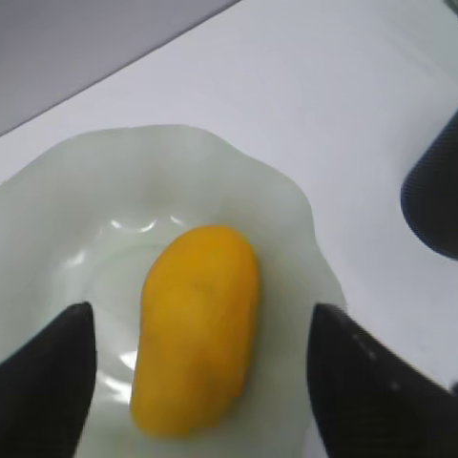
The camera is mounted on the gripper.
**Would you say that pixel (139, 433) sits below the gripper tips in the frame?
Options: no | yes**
yes

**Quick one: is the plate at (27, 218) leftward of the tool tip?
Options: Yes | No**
Yes

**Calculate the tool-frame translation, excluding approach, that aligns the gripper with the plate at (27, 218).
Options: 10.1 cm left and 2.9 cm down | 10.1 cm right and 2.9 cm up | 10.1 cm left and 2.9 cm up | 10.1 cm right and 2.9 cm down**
10.1 cm left and 2.9 cm down

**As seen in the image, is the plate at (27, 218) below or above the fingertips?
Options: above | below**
above

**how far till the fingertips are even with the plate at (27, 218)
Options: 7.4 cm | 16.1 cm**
16.1 cm

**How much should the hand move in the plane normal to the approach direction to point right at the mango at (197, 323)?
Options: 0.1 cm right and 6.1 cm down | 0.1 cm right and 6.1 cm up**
0.1 cm right and 6.1 cm down

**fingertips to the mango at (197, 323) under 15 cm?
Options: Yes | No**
Yes

